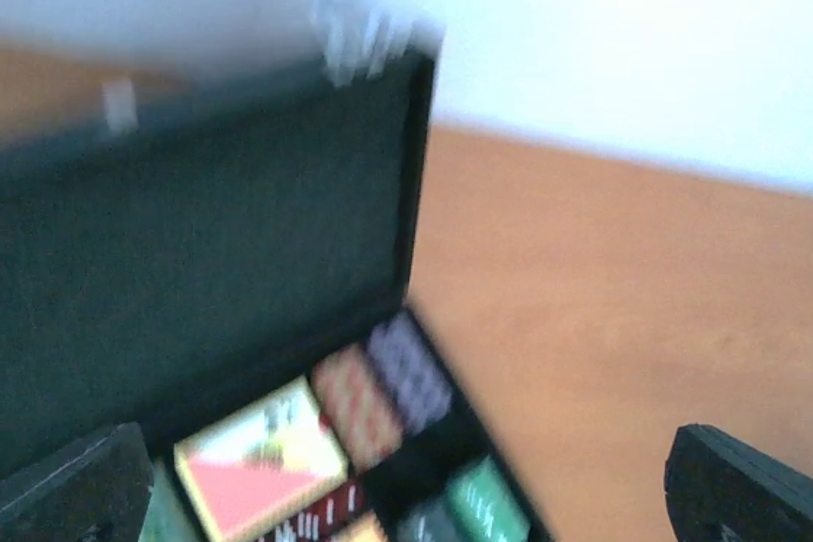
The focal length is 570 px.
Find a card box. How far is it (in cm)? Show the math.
Location: (257, 464)
Endpoints: (191, 506), (332, 430)
Size in the image = √((332 - 191)² + (506 - 430)²) = 160 px
True size ≈ 9.5 cm
Distance = focal length × true size / size in the image = 570 × 9.5 / 160 = 33.8 cm
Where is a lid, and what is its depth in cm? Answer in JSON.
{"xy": [177, 269], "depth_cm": 27.0}
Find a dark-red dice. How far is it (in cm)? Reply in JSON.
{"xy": [301, 526], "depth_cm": 35.1}
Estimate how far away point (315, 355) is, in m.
0.39
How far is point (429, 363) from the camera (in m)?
0.41
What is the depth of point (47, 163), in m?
0.19
